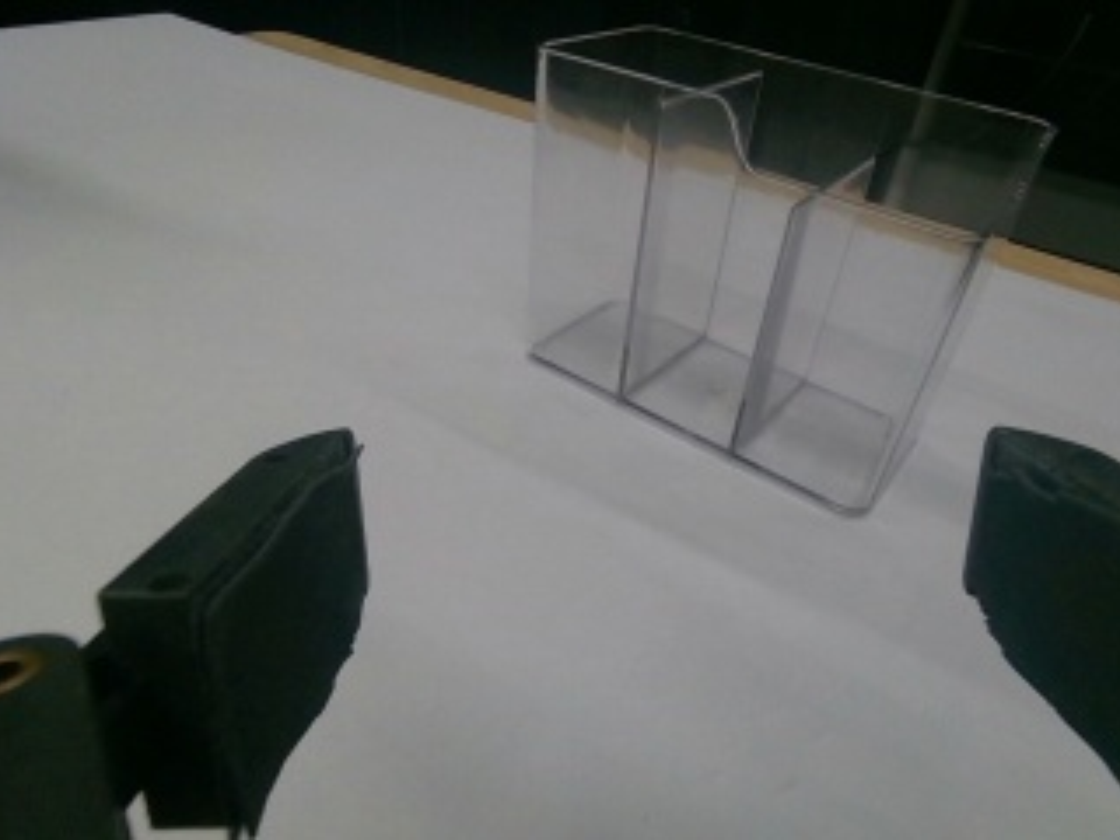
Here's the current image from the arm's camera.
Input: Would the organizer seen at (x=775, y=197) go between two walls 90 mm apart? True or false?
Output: false
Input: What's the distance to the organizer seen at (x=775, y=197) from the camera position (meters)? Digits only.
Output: 0.19
